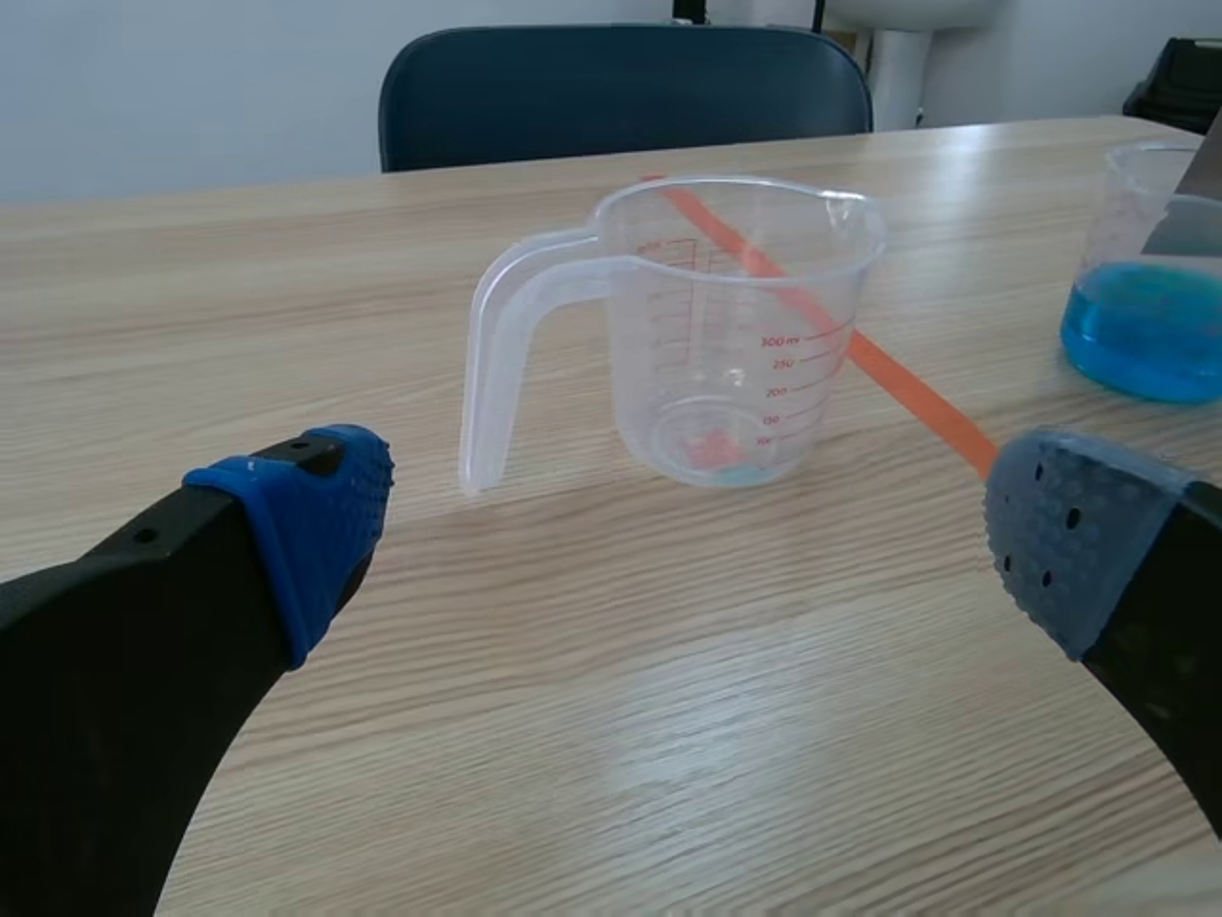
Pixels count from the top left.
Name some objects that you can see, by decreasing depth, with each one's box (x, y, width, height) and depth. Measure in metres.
1. dark blue chair: [380, 25, 493, 147], 0.635 m
2. cup with blue liquid: [1062, 143, 160, 260], 0.303 m
3. clear plastic measuring cup: [460, 176, 426, 319], 0.211 m

